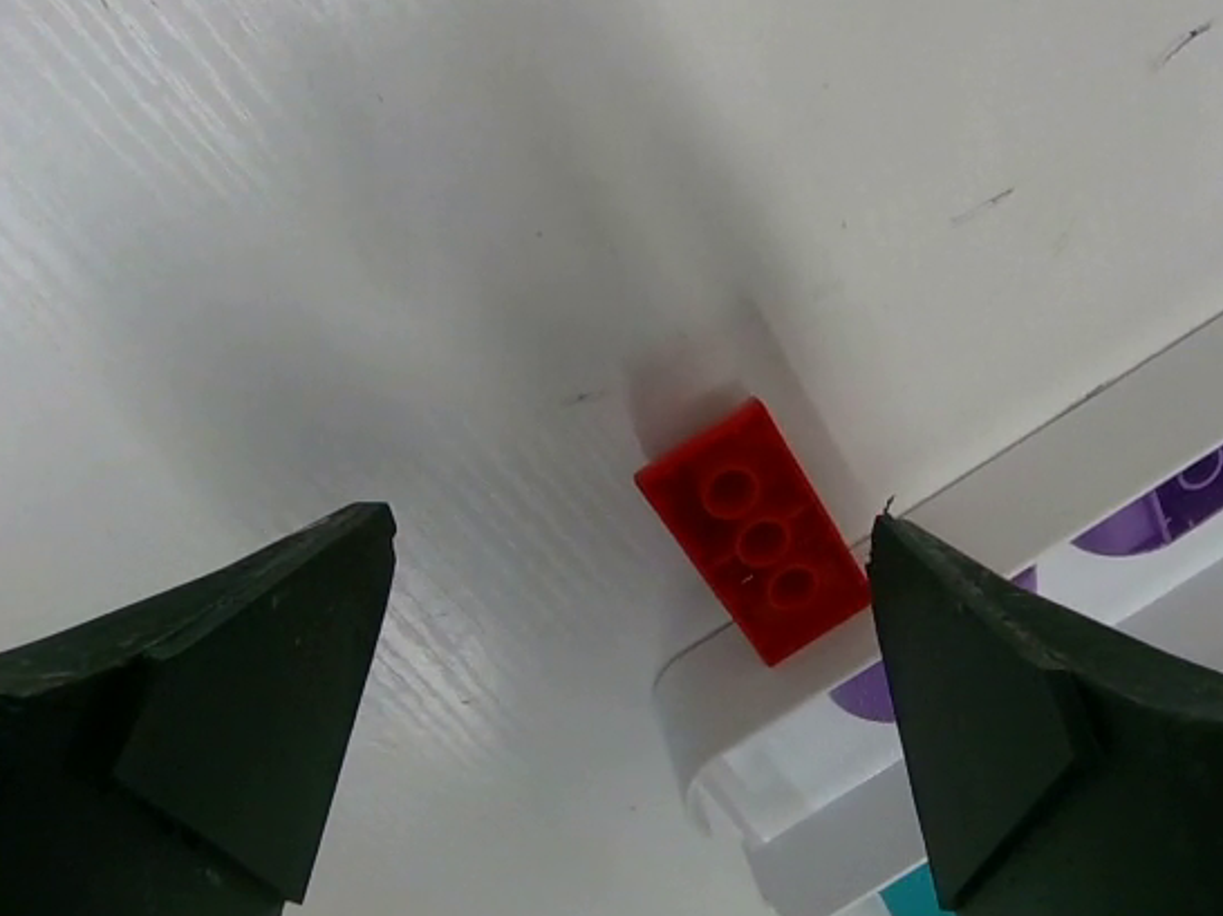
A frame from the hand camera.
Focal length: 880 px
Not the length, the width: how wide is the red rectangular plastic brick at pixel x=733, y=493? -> ~0.032 metres
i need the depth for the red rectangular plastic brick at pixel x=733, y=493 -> ~0.196 metres
